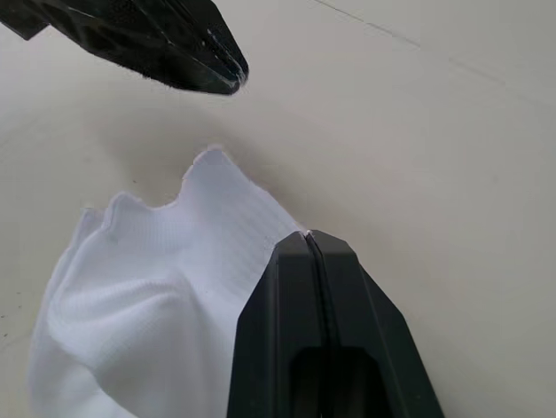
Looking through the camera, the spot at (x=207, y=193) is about 12.8 centimetres away.
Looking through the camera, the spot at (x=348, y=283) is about 6.8 centimetres away.
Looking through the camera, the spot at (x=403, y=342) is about 6.2 centimetres away.
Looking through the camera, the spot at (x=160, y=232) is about 13.6 centimetres away.
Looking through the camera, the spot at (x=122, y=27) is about 9.3 centimetres away.
